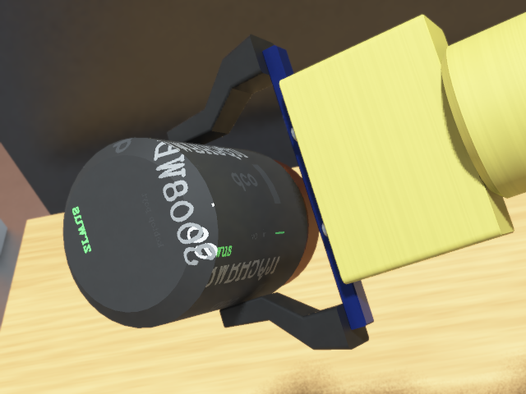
(1) Could you tell me how far apart the spot at column 306, row 369 and the spot at column 187, row 147 really are? A rough figure will do. Tell me briefly.
Solution: 14 inches
(2) Depth to the jar seen at column 183, row 229, please. A rough figure will do. Tell me briefly.
Solution: 9 inches or so.
(3) The spot at column 251, row 300 — depth? A rough figure will do. Answer in a sentence.
Solution: Its depth is about 10 inches.
(4) Say whether the spot at column 187, row 147 is located less than 5 inches from the camera that shot this. Reply YES or NO.
Solution: NO.
(5) From where this photo was taken, how far away is the spot at column 363, row 32? A rough figure will do. Tell me briefly.
Solution: Looks like 27 inches.
(6) Now find how far the spot at column 125, row 296 is from the spot at column 251, row 300. A rough figure will do. Tell me briefly.
Solution: About 2 inches.
